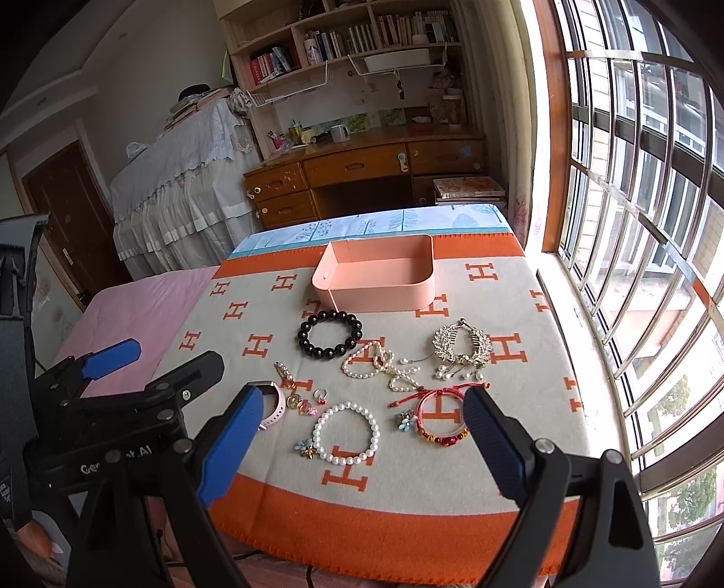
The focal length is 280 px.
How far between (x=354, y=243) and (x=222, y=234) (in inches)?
49.97

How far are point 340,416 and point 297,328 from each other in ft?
0.539

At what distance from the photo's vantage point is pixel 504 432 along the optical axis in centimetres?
7.6

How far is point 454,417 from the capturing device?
0.849 ft

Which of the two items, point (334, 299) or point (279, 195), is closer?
point (334, 299)

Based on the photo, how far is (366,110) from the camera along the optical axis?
1.330 meters

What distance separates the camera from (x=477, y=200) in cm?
86.5

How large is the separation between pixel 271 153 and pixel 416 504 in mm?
1757

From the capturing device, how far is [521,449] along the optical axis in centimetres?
6.7

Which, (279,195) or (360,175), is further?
(279,195)

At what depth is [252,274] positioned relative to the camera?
0.553m

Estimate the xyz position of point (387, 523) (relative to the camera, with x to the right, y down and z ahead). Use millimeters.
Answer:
(22, 192, 196)

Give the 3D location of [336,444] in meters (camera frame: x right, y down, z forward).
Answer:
(-0.028, 0.139, 0.266)

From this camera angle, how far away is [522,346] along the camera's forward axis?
294mm

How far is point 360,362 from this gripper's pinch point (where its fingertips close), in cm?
20.9

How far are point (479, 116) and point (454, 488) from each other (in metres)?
1.346

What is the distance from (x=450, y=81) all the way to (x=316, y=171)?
892 millimetres

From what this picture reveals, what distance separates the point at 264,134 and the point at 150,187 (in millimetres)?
883

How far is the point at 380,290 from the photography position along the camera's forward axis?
1.185 ft

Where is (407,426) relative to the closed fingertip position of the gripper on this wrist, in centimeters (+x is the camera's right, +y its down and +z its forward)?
(4.4, 7.9, 13.0)

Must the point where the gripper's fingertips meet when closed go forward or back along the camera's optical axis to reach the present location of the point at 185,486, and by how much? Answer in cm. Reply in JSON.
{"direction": "back", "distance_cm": 7.8}

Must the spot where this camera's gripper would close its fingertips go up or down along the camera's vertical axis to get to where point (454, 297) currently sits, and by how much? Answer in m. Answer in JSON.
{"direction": "up", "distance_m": 0.057}

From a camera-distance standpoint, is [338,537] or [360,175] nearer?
[338,537]

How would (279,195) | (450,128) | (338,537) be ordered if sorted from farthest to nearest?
(279,195) → (450,128) → (338,537)

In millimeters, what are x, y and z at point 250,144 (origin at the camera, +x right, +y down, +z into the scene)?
(-658, -981, 1305)

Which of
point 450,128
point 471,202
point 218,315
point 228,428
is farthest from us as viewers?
point 450,128

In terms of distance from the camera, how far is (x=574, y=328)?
658 mm
